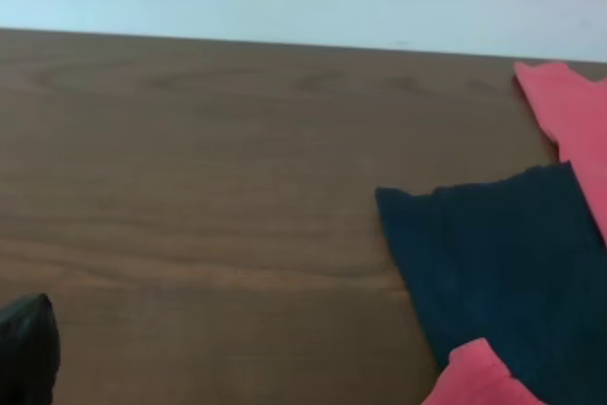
I'm aiming for the dark blue cloth located at [496, 246]: left or right from here? -> right
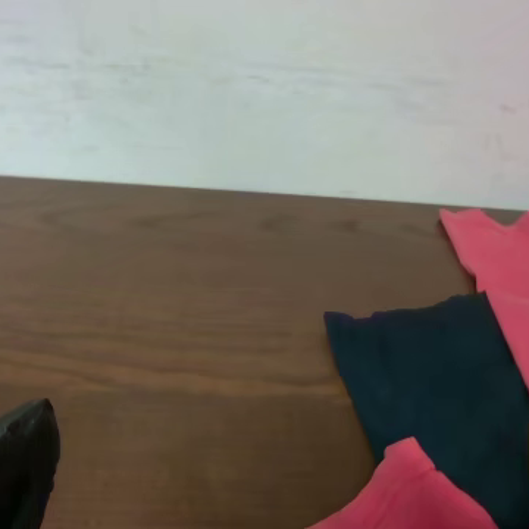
I'm aiming for the dark blue cloth located at [425, 362]: left or right from here? -> right
